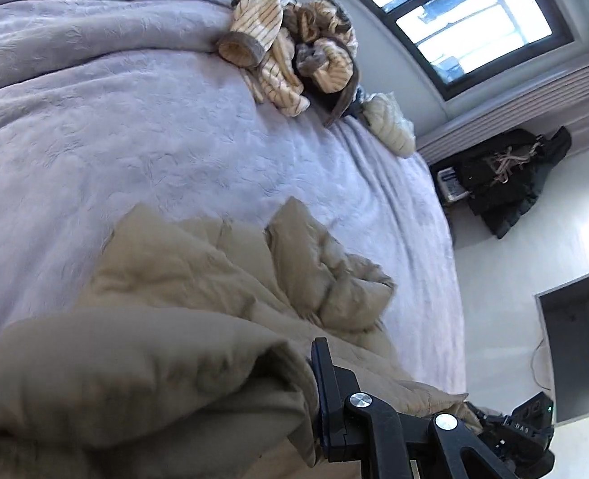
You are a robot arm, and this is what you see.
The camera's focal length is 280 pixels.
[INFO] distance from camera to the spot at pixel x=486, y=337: 51.2 inches
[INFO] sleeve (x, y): x=326, y=273
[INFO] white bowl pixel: No white bowl visible
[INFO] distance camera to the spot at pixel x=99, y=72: 12.3 inches
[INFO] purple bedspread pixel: x=111, y=138
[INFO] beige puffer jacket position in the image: x=219, y=291
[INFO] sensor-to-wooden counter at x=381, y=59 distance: Wooden counter not visible
